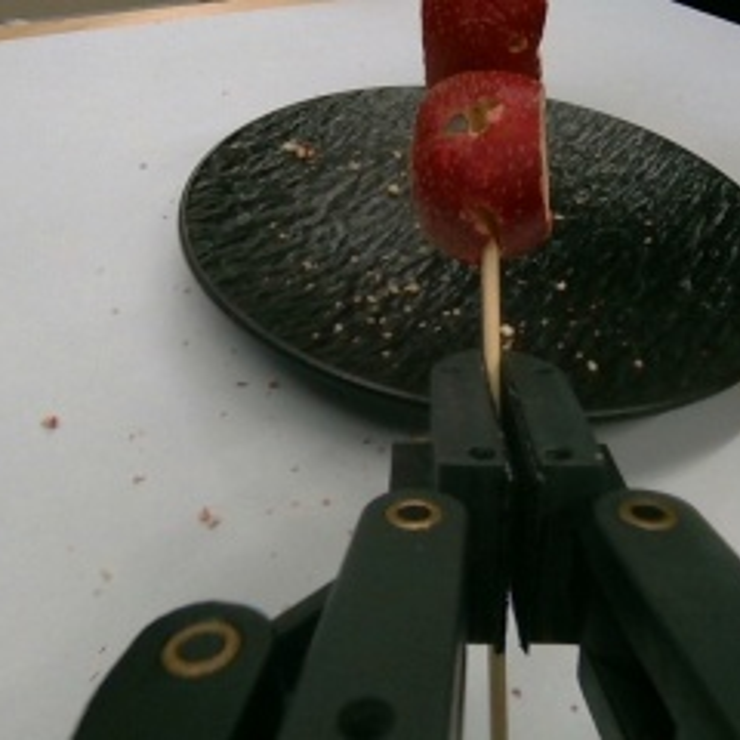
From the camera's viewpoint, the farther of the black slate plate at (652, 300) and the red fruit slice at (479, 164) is the black slate plate.
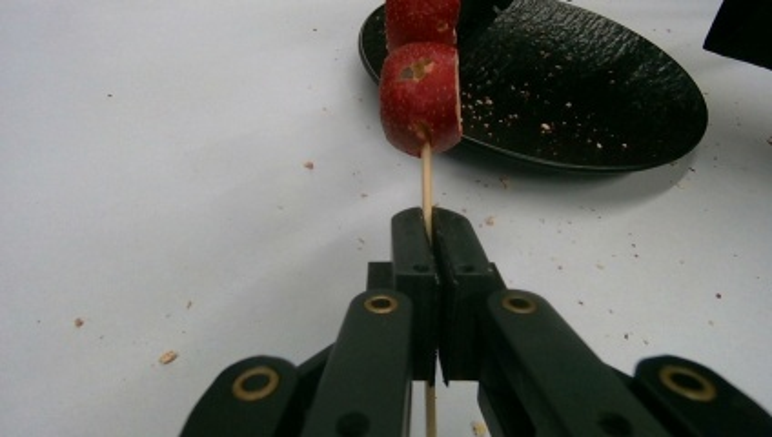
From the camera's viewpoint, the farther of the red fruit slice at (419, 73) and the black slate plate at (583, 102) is the black slate plate.
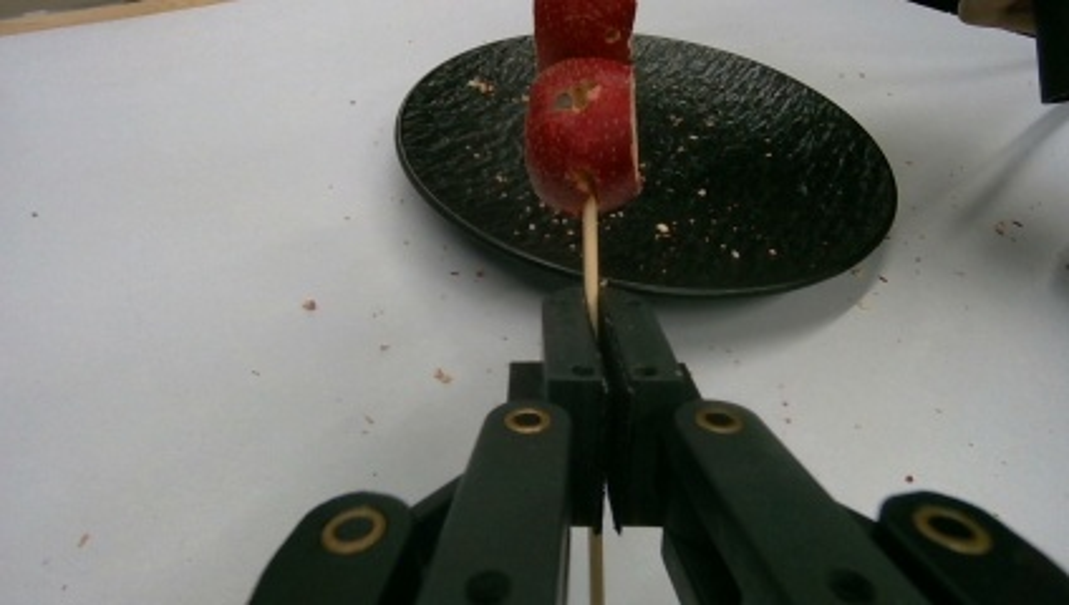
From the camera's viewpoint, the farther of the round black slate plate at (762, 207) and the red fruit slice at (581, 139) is the round black slate plate.
